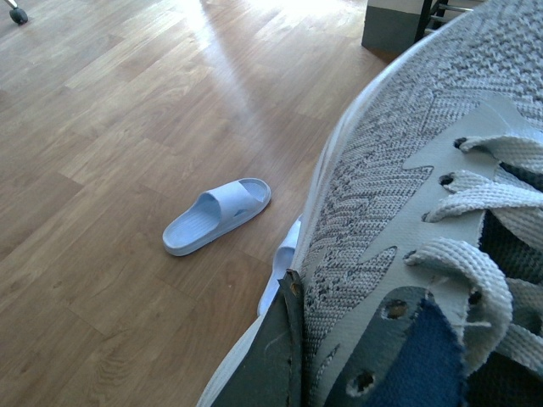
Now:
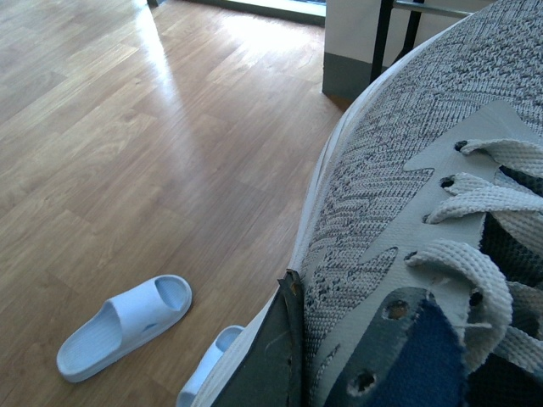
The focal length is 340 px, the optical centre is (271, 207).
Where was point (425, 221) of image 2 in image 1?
[424, 220]
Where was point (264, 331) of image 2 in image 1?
on the gripper
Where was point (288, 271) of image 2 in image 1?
on the gripper
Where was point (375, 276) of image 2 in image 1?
[374, 276]
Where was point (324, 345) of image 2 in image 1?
on the gripper
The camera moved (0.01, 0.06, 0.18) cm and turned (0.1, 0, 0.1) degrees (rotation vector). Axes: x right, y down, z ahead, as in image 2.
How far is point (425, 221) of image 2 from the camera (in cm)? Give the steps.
Same point in image 1: (424, 220)
Lens distortion: small
Without the rotation = (424, 220) rotated by (-0.1, 0, -0.1) degrees = (424, 220)
Parallax in x = 424 - 425 = -1 px, too small to triangulate
Estimated depth ~ 7.9 cm
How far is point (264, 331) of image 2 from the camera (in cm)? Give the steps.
Same point in image 1: it moves with the camera, so can't triangulate
Estimated depth ~ 7.3 cm
